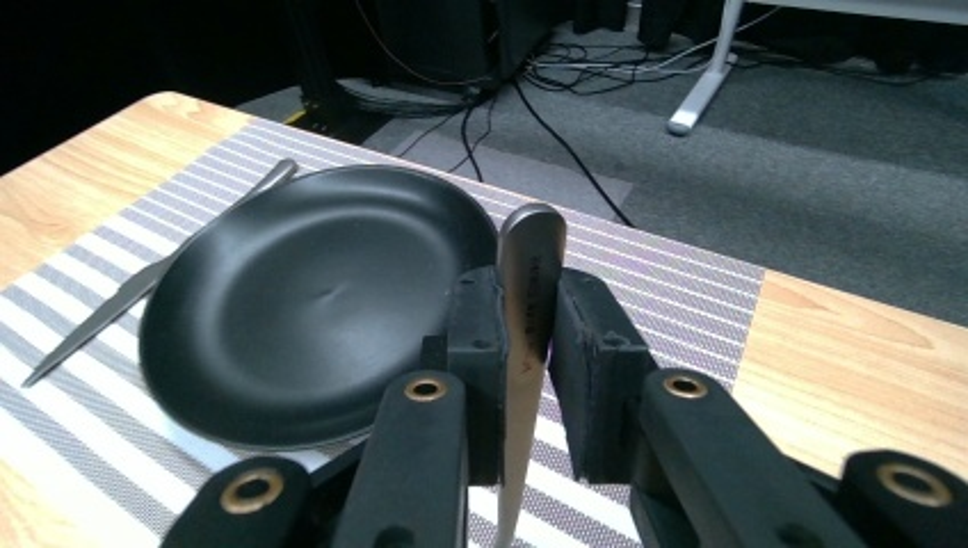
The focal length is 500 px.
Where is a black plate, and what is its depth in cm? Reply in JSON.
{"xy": [297, 304], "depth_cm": 30.3}
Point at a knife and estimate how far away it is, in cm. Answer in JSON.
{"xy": [135, 288], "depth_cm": 33.2}
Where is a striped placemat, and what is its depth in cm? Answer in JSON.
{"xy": [119, 466], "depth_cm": 25.3}
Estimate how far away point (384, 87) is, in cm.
159.7
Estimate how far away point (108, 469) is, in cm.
25.3
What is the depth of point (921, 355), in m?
0.259
